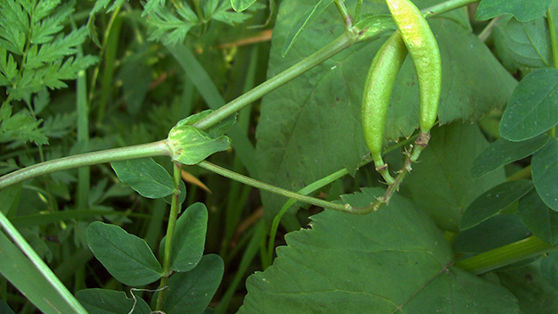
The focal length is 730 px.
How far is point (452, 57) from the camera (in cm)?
18.3
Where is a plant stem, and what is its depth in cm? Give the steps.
Pixel: (287, 191)
Endpoints: (198, 164), (371, 212)
Span in the image = sqrt((371 - 198)^2 + (212 - 164)^2) = 180 px
Real span ≈ 3.4 cm
Depth = focal length * real span / span in the image = 730 * 3.4 / 180 = 13.8 cm
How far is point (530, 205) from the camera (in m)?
0.160
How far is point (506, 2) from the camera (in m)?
0.148
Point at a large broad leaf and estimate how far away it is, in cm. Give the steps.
Pixel: (344, 77)
Endpoints: (257, 137), (465, 23)
Span in the image = sqrt((465 - 257)^2 + (137 - 23)^2) = 237 px
Real span ≈ 5.8 cm
Depth = focal length * real span / span in the image = 730 * 5.8 / 237 = 17.9 cm
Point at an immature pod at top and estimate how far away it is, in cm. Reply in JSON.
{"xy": [417, 49], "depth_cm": 13.6}
